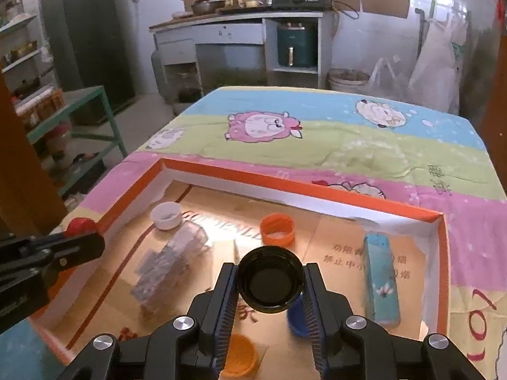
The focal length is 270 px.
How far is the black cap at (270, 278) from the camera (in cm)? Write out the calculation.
Real size: about 3.1 cm
Edges: (269, 246), (272, 314)
Apparent size = sqrt((272 - 269)^2 + (314 - 246)^2) = 68 px
Distance from the camera = focal length * real size / apparent size = 270 * 3.1 / 68 = 12.3 cm
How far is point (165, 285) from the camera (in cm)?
19.0
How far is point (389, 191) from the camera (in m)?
0.28
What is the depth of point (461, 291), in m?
0.18
